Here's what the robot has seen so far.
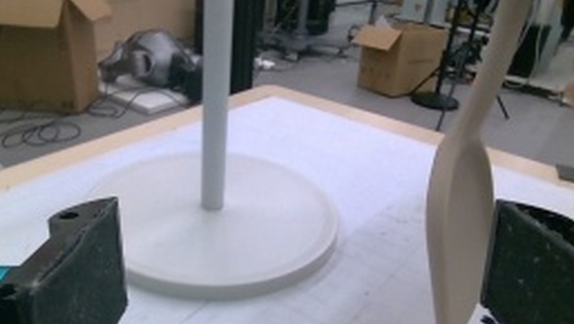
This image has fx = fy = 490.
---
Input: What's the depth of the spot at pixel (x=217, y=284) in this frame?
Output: 0.31 m
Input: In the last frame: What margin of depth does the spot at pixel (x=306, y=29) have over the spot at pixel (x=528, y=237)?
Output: 3.66 m
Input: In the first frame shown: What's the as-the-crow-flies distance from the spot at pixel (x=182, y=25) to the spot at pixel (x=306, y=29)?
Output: 0.99 m
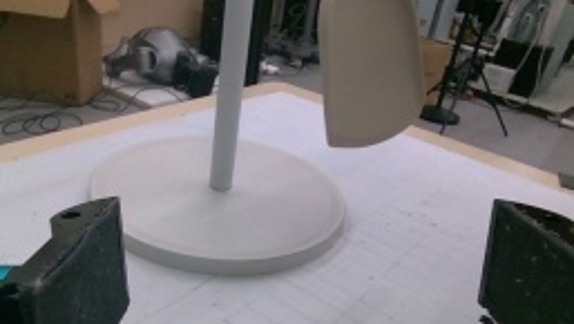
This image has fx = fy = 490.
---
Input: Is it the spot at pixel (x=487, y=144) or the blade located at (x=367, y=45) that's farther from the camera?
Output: the spot at pixel (x=487, y=144)
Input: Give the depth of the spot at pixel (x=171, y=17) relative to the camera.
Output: 3.09 m
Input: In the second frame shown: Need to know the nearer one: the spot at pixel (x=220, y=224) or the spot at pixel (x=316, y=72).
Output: the spot at pixel (x=220, y=224)
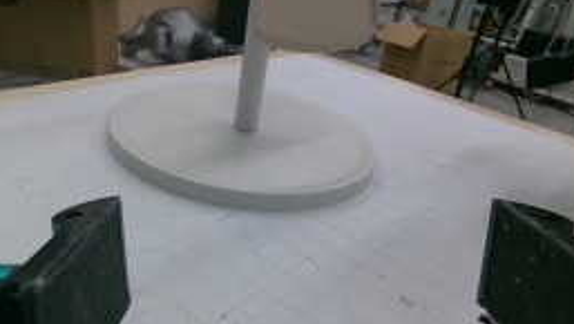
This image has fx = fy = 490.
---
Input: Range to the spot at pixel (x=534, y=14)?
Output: 3.37 m
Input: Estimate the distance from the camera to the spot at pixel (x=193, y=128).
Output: 0.37 m
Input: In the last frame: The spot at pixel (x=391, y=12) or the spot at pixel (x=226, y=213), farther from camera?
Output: the spot at pixel (x=391, y=12)
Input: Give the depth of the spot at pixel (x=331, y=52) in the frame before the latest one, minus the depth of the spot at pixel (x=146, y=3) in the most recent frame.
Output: -2.57 m
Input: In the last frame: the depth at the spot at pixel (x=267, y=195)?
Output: 0.30 m
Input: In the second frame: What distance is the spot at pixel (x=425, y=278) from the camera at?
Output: 0.35 m
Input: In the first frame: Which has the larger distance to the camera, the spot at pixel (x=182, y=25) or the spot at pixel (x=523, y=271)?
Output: the spot at pixel (x=182, y=25)
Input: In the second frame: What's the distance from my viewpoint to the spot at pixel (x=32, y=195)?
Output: 0.37 m
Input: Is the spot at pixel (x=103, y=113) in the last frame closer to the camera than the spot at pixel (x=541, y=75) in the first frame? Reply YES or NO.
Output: YES
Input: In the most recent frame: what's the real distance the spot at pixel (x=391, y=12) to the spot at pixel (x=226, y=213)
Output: 3.84 m
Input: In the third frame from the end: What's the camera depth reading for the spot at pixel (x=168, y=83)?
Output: 2.49 m
